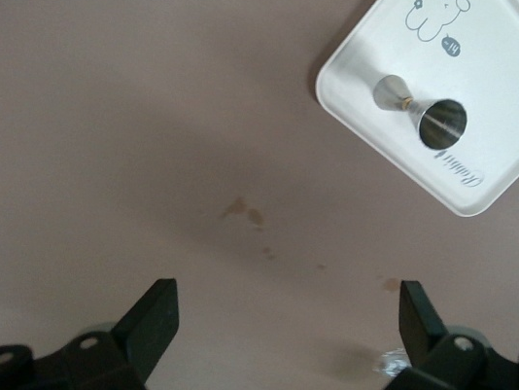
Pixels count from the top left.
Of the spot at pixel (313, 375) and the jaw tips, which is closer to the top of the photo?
the jaw tips
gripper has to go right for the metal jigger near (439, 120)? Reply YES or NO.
YES
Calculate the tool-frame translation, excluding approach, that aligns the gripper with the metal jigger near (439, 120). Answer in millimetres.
right 119, then up 83
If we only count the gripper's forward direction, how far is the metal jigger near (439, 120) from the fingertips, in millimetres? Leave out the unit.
165
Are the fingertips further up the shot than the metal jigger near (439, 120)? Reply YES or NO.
NO
